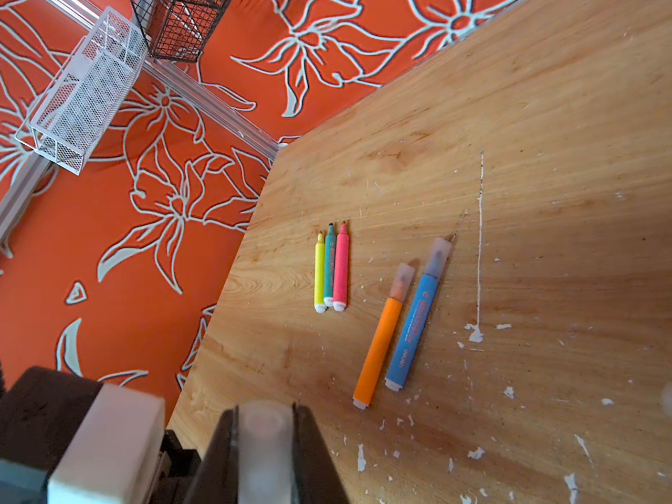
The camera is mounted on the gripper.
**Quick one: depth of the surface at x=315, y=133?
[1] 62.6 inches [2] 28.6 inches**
[2]

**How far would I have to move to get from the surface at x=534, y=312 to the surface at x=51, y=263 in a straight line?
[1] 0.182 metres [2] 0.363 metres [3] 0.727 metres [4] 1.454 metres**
[3]

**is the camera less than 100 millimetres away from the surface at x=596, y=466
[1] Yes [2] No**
[2]

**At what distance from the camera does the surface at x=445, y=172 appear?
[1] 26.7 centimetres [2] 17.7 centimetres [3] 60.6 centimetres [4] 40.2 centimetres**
[4]

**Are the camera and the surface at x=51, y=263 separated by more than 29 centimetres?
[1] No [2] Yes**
[2]

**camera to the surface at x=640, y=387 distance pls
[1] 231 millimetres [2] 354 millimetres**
[1]

